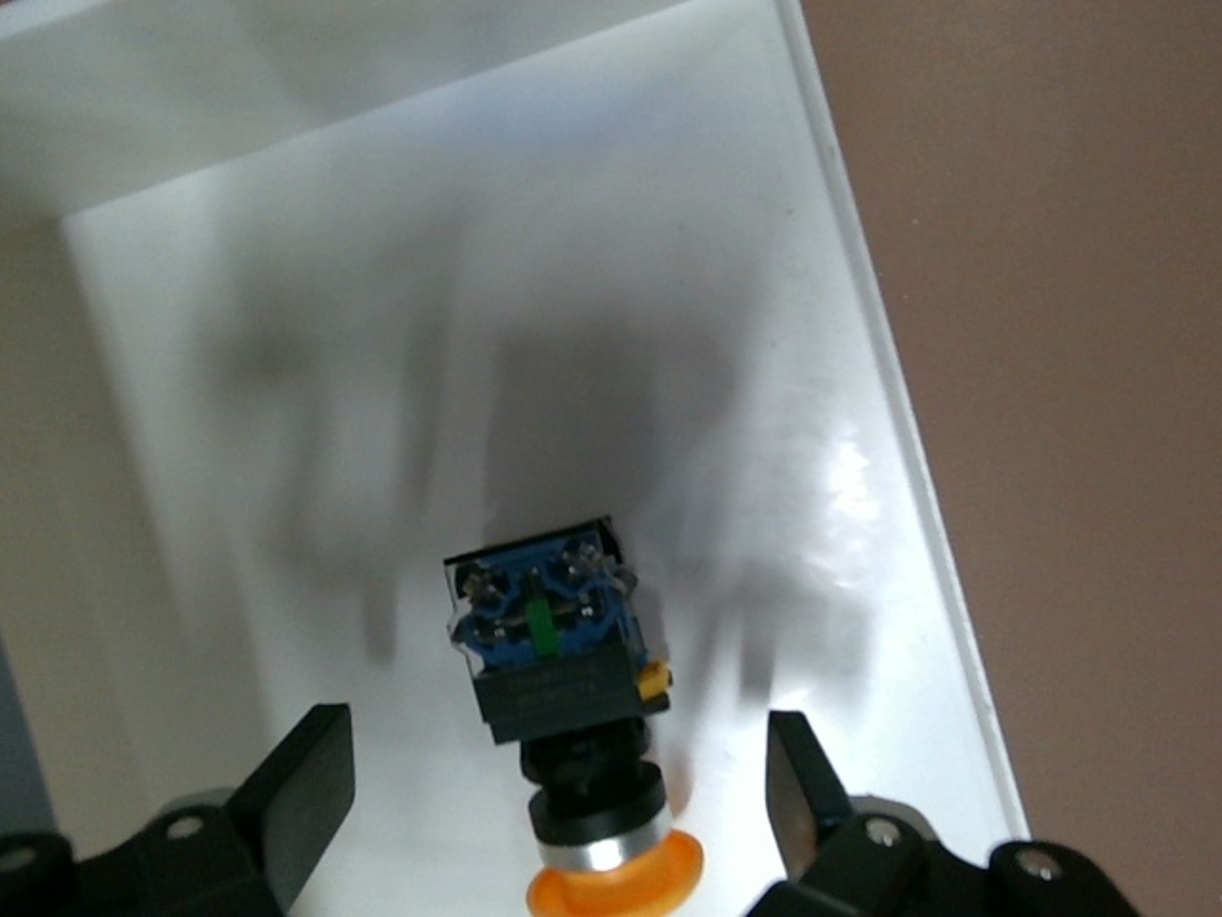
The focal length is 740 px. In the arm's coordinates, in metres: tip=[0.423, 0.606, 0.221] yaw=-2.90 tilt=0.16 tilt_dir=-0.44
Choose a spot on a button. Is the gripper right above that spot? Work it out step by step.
Button: at (568, 738)
Where the gripper would land: (567, 730)
Gap right in the image ~ 0.001 m
Gap up in the image ~ 0.002 m
Image right, in the arm's axes = (cos(yaw), sin(yaw)) = (cos(-2.90), sin(-2.90)) = (-0.971, -0.239)
Image up, in the arm's axes = (-sin(yaw), cos(yaw)) = (0.239, -0.971)
Move = gap right * image right + gap up * image up = 0.001 * (-0.971, -0.239) + 0.002 * (0.239, -0.971) = (0.000, -0.002) m
New position = tip + move = (0.423, 0.606) + (0.000, -0.002) = (0.423, 0.604) m
Distance to move = sqrt(0.000**2 + (-0.002)**2) = 0.002 m
Lined up (within 0.02 m)? 0.002 < 0.02, so yes
